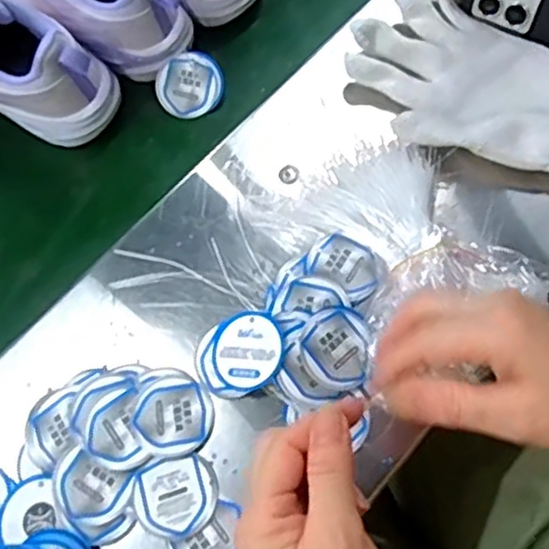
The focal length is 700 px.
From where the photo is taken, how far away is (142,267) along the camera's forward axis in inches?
18.84

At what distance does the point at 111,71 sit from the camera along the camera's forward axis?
0.54 m

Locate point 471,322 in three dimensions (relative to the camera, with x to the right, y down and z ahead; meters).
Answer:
(0.090, 0.022, 0.320)

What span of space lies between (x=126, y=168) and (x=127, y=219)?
0.144 ft

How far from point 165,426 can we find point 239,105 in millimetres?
252

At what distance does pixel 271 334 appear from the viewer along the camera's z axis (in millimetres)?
437

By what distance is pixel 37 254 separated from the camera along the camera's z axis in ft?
1.72

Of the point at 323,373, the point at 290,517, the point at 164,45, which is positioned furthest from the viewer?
the point at 164,45

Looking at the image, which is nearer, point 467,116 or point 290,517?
point 290,517

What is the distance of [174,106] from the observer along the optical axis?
0.54m

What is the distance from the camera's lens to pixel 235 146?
504 millimetres

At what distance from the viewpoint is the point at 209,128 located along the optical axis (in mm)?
538

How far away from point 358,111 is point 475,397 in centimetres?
25.9

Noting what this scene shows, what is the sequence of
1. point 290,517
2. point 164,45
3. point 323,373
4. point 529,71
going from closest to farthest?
point 290,517, point 323,373, point 529,71, point 164,45

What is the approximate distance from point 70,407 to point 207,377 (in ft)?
0.28

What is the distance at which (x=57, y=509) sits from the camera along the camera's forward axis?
1.384 feet

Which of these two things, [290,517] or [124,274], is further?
[124,274]

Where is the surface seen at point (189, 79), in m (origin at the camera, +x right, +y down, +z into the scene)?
(-0.067, -0.152, 0.534)

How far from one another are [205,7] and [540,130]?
277mm

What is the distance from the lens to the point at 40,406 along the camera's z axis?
1.478 feet

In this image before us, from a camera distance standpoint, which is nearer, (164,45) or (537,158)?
(537,158)

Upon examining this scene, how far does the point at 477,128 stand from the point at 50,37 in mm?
294

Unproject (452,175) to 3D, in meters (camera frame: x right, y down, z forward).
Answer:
(0.126, -0.070, 0.484)
